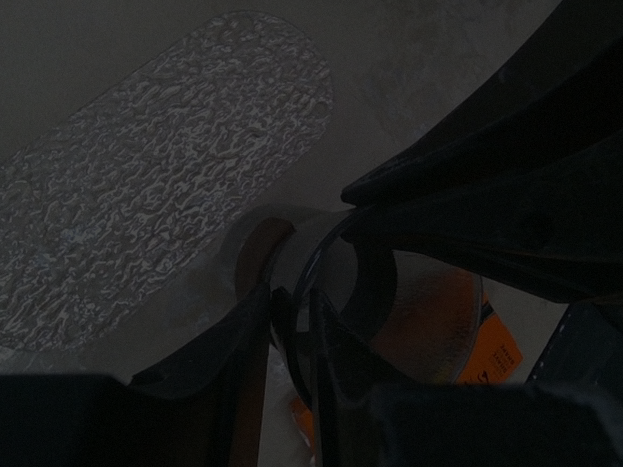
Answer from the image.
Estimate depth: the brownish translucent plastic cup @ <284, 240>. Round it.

It's 7 inches away.

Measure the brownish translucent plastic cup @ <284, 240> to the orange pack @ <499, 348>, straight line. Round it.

~10 inches

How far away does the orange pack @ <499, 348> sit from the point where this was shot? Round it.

Roughly 13 inches.

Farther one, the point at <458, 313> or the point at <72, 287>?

I'd go with the point at <72, 287>.

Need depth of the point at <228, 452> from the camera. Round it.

That's 3 inches.

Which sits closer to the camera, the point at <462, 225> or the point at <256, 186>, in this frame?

The nearer one is the point at <462, 225>.

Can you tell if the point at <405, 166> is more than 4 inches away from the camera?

yep

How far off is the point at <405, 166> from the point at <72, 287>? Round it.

Just about 9 inches.

